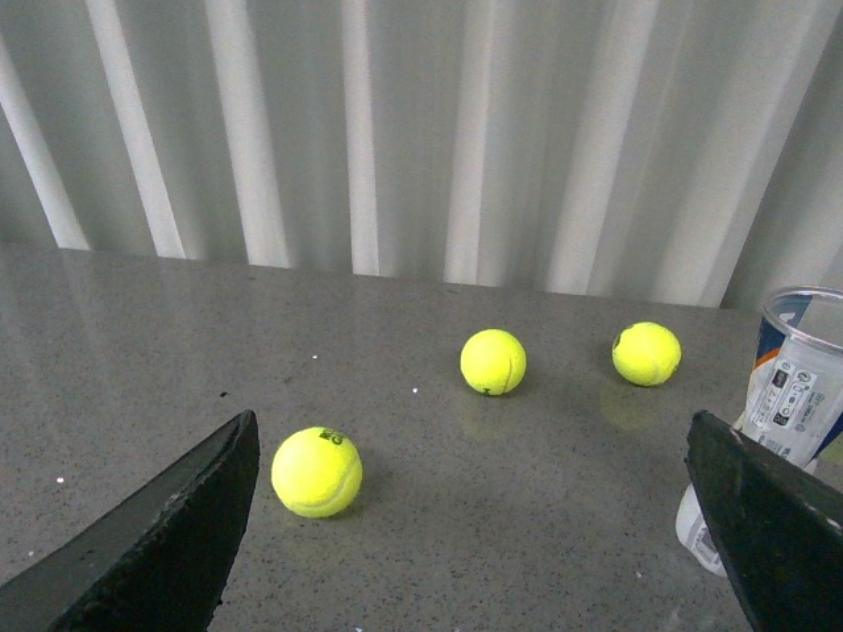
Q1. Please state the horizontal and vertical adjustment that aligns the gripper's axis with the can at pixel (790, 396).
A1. Right: 19.9 centimeters, then down: 11.2 centimeters

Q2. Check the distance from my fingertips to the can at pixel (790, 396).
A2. About 27.6 centimeters

